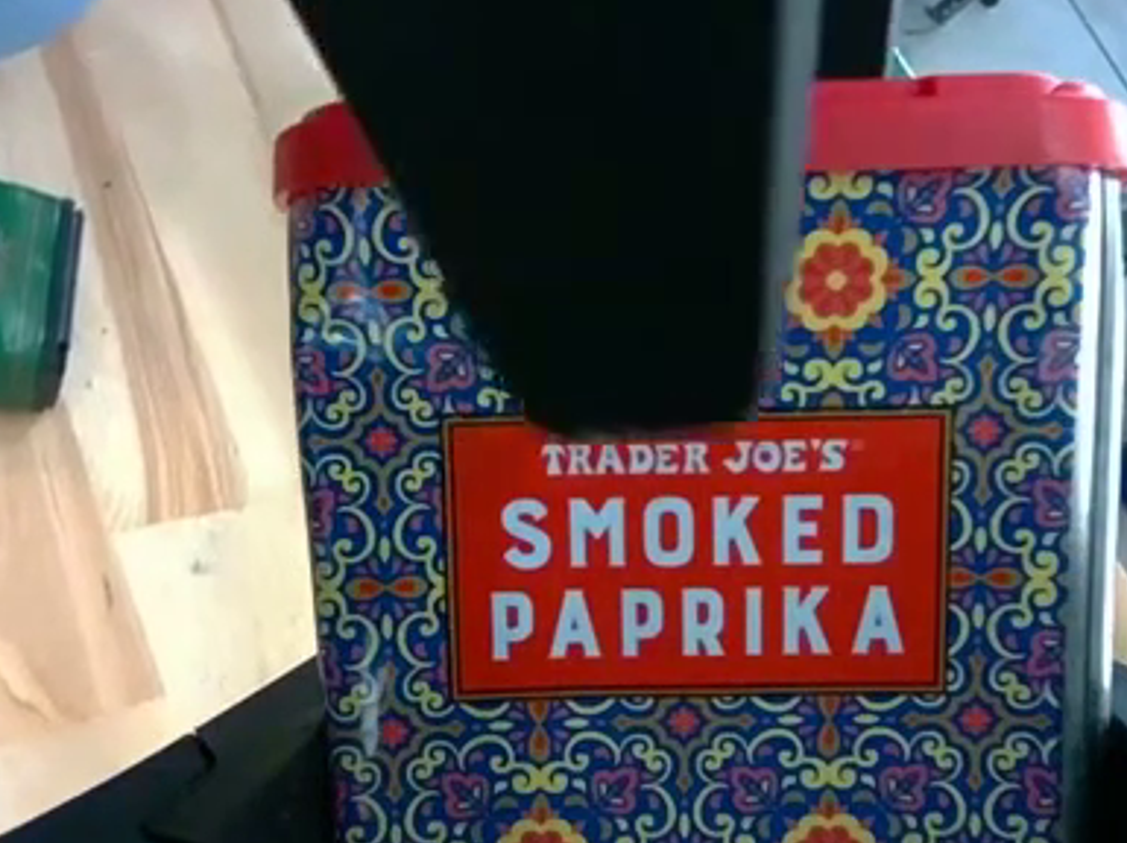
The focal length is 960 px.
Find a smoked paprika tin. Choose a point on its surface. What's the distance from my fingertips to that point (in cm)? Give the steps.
Where the fingertips would meet: pixel (707, 659), depth ≈ 10.9 cm
Smoked paprika tin: pixel (718, 651), depth ≈ 7.2 cm
Forward = object depth − fingertip depth = 7.2 − 10.9 = -3.7 cm
Right of the fingertips ≈ -0.3 cm
Down from the fingertips ≈ -0.7 cm
Total distance = √(forward² + right² + down²) = √((-3.7)² + (-0.3)² + (-0.7)²) = 3.8 cm
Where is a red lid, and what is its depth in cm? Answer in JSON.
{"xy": [1017, 118], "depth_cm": 6.7}
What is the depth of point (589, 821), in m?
0.074
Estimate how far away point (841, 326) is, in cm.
6.9
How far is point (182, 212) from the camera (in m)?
0.324
